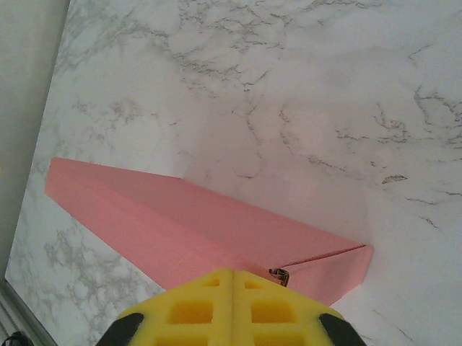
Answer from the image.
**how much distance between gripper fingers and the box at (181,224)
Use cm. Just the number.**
4

